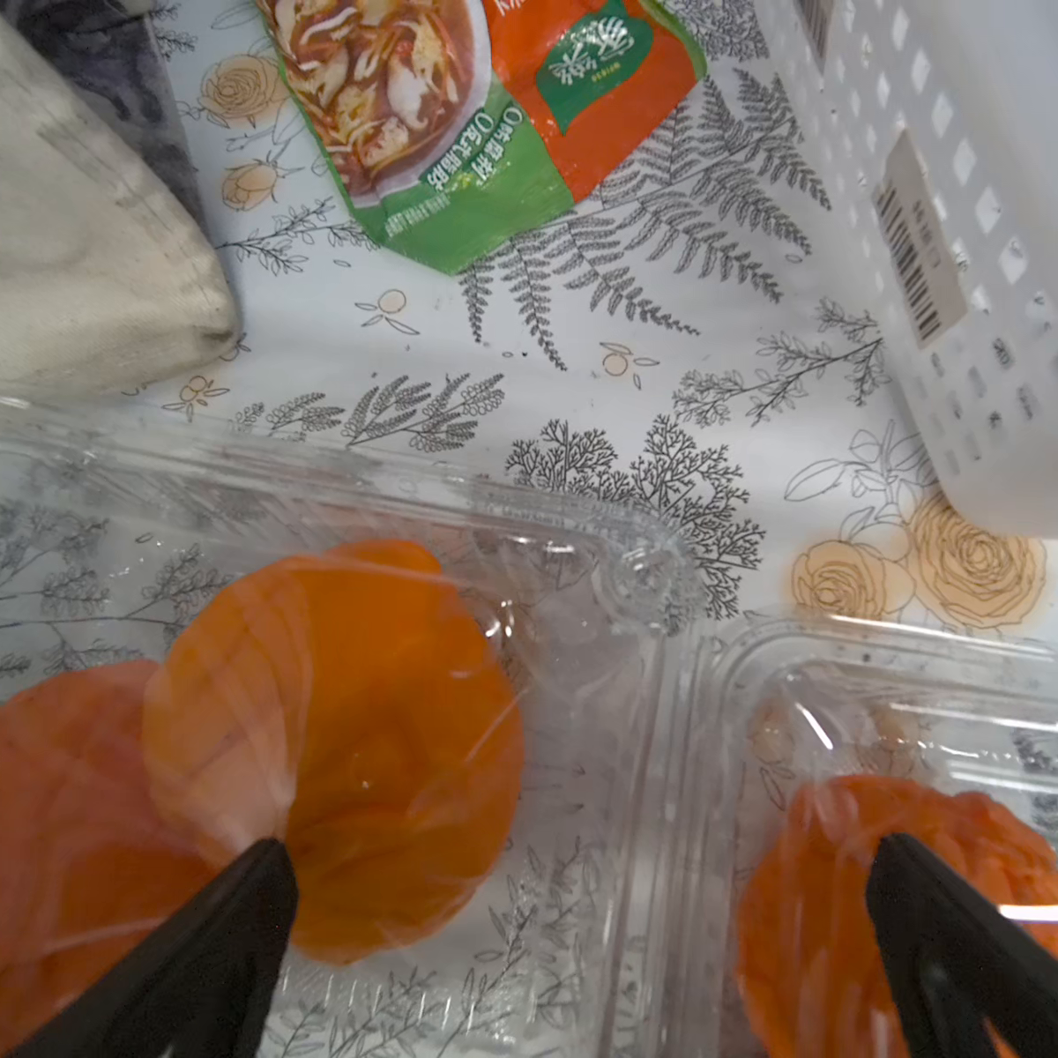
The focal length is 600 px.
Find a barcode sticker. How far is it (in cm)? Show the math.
Position in the image: (921, 255)
Edge pixels: (888, 156), (946, 331)
Apparent size = √((946 - 888)² + (331 - 156)²) = 184 px
Actual size ≈ 4.0 cm
Distance from the camera = focal length · actual size / apparent size = 600 · 4.0 / 184 = 13.0 cm
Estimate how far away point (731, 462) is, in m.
0.176
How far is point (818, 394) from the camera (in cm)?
18.0
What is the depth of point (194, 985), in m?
0.072
